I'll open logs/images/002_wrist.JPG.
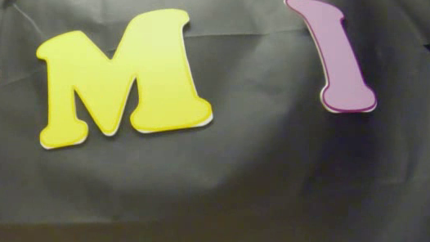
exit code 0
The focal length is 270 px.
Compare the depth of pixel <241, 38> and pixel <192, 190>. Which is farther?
Pixel <241, 38>.
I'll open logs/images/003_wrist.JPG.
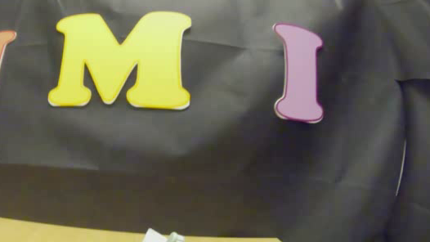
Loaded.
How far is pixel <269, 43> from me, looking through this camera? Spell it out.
Sixty-eight centimetres.
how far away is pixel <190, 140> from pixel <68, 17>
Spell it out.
Fifty-two centimetres.
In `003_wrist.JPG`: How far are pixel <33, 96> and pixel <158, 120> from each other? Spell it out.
Thirty-three centimetres.
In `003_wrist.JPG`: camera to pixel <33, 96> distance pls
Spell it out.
Fifty-five centimetres.
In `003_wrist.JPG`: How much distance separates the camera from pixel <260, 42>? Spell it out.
Sixty-eight centimetres.
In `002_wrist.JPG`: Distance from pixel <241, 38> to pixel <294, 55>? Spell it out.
Eleven centimetres.
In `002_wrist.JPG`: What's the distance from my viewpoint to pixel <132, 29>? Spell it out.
Fifty-three centimetres.
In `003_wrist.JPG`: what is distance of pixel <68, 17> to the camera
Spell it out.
Sixty-one centimetres.
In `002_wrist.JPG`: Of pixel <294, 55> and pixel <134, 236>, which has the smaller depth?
Pixel <134, 236>.
